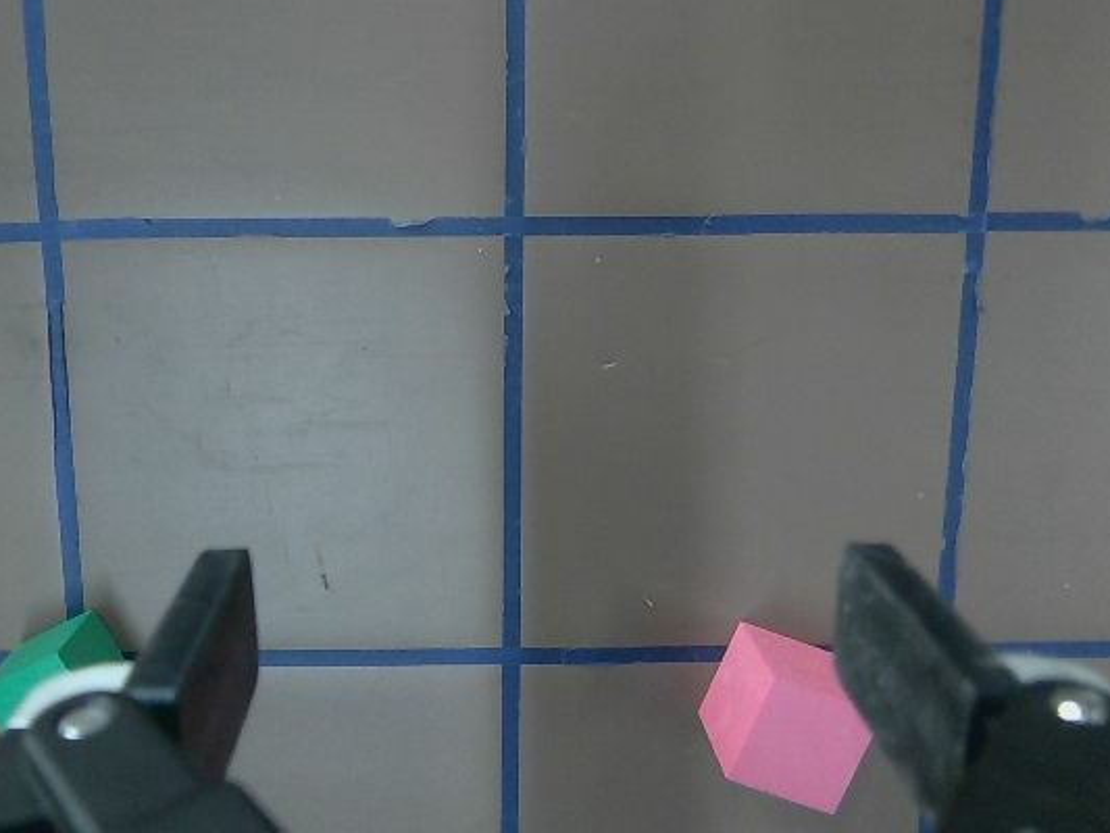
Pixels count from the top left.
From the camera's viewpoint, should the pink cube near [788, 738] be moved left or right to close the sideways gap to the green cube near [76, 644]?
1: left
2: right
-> 1
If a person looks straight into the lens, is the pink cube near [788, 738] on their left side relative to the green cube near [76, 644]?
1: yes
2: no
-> 1
